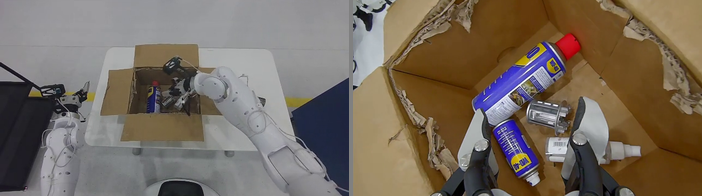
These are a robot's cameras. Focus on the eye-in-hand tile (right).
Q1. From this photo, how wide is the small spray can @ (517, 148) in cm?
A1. 4.2 cm

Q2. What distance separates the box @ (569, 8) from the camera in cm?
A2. 17.3 cm

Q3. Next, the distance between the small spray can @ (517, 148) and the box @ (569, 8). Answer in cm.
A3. 21.3 cm

